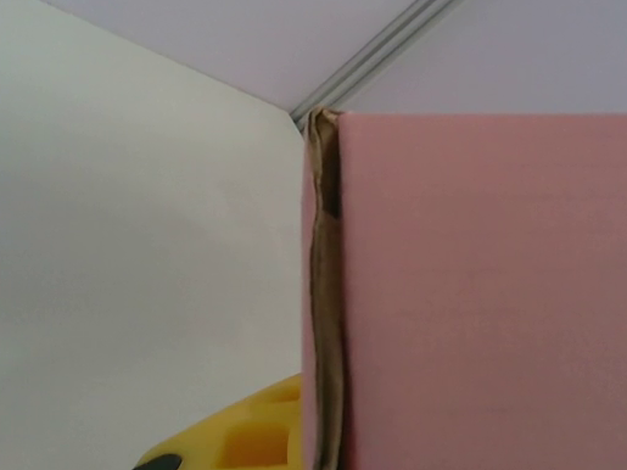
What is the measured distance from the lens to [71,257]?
12.25 inches

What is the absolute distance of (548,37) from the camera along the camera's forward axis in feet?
1.93

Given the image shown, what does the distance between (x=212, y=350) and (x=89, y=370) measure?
3.80 inches

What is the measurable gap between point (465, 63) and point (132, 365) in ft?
1.89

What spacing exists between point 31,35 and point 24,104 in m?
0.09

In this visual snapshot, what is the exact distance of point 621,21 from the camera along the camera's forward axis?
0.54 m

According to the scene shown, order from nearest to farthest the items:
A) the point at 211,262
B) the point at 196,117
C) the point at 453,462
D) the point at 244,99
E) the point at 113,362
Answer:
the point at 453,462 → the point at 113,362 → the point at 211,262 → the point at 196,117 → the point at 244,99

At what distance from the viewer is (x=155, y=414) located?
11.47 inches

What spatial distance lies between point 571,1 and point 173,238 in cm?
55.9

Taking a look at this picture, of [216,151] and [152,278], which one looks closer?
[152,278]

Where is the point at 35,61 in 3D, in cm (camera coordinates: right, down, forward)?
(-22.7, -14.2, 39.5)

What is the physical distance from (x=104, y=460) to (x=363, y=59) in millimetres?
639

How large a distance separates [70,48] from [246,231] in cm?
23.4

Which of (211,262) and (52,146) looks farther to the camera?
(211,262)

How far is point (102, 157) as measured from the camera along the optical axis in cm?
38.8

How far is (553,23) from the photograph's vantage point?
23.05 inches

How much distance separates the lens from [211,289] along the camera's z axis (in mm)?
397

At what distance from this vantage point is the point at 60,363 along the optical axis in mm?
267

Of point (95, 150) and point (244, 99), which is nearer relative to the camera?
point (95, 150)

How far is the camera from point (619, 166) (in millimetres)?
58

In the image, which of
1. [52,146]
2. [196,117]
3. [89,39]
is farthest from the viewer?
[196,117]

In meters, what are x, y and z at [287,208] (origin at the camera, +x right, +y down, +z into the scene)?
(-0.031, -0.033, 0.593)

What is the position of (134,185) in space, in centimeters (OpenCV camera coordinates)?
(-14.7, -4.1, 39.8)
